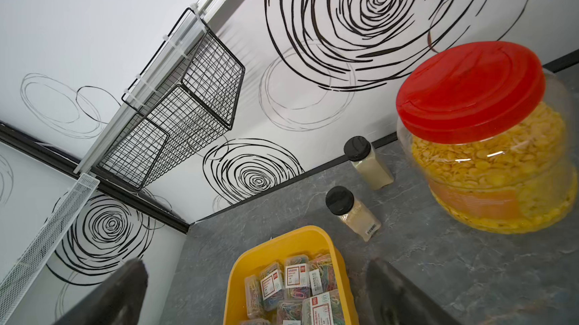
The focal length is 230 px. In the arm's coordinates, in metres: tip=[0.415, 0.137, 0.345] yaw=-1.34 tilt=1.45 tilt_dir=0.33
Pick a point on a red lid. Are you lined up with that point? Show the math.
Red lid: pixel (484, 134)
Where the gripper would land if lowered vertically: below the image
Error right in the image ≈ 0.140 m
Error up in the image ≈ 0.117 m
Image right, in the arm's axes = (cos(yaw), sin(yaw)) = (cos(-1.34), sin(-1.34)) = (0.229, -0.973)
Image up, in the arm's axes = (-sin(yaw), cos(yaw)) = (0.973, 0.229)
Move = error right × image right + error up × image up = 0.140 × (0.229, -0.973) + 0.117 × (0.973, 0.229) = (0.146, -0.109) m
Target = tip + move = (0.415, 0.137) + (0.146, -0.109) = (0.561, 0.028) m
Distance to move = √(0.146² + (-0.109)²) = 0.182 m
Lined up (within 0.02 m)? 0.182 ≥ 0.02, so no
